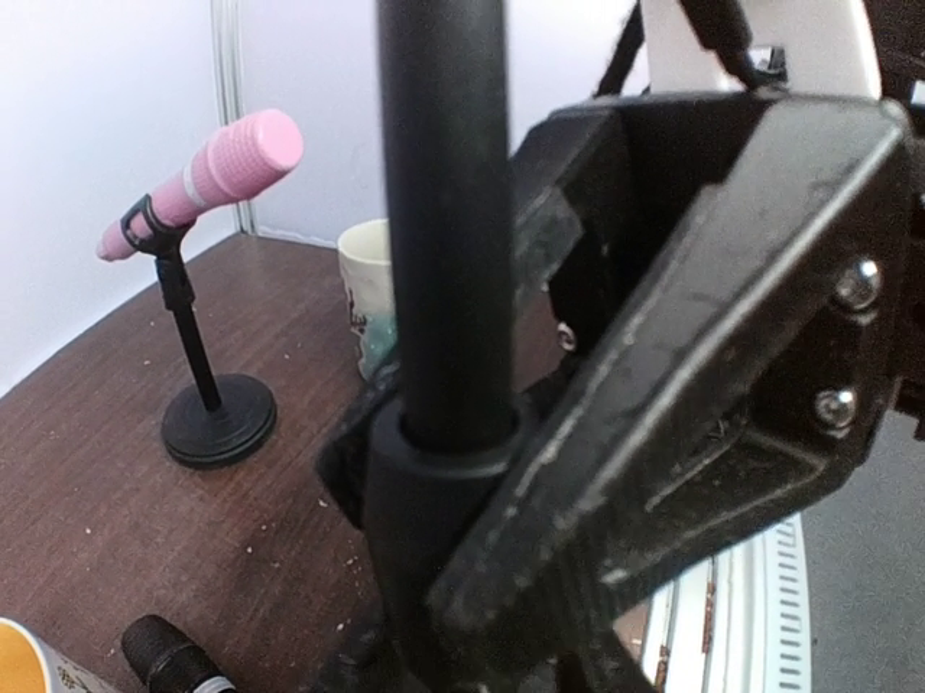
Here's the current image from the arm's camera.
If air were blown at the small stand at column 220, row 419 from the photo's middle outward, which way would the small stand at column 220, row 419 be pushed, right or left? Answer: Left.
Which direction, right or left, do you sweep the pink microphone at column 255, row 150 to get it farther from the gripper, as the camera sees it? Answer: Left.
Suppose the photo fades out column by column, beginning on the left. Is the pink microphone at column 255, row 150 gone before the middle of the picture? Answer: Yes.
